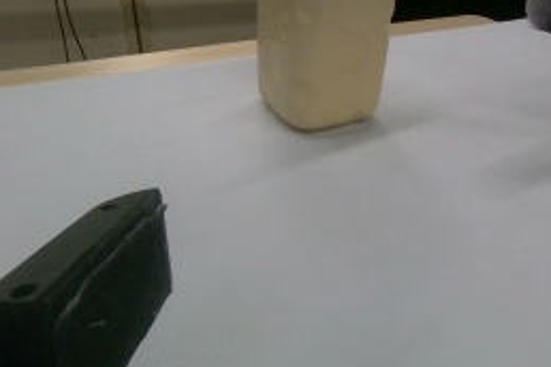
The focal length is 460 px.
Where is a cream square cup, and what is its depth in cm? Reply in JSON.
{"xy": [325, 13], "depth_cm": 29.7}
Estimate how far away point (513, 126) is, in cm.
39.1
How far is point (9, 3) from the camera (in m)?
1.19
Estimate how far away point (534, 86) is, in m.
0.47
